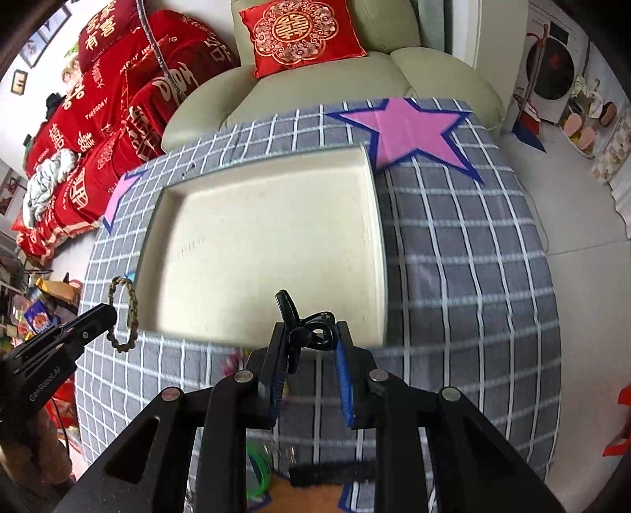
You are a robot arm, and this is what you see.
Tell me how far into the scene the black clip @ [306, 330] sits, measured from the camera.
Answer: The camera is 11.8 cm from the black clip @ [306, 330].
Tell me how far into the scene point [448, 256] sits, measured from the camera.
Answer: The camera is 21.5 cm from point [448, 256].
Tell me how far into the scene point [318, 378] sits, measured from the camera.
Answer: The camera is 20.4 cm from point [318, 378].
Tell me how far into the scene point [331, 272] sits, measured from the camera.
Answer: The camera is 23.4 cm from point [331, 272].
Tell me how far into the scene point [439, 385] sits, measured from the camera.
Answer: The camera is 17.6 cm from point [439, 385].
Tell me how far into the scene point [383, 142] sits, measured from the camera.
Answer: The camera is 28.1 cm from point [383, 142].
